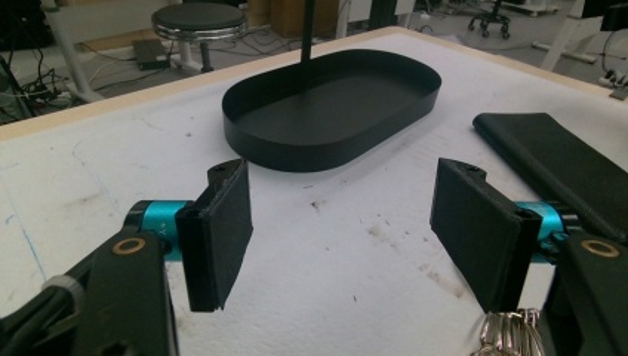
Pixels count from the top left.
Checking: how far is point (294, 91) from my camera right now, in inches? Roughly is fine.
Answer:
16
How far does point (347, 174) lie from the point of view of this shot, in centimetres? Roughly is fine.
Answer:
29
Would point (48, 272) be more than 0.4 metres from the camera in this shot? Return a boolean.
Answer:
false
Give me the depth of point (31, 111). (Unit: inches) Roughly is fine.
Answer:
52
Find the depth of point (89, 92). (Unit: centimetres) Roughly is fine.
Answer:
153
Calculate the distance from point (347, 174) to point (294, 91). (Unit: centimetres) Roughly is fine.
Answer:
17
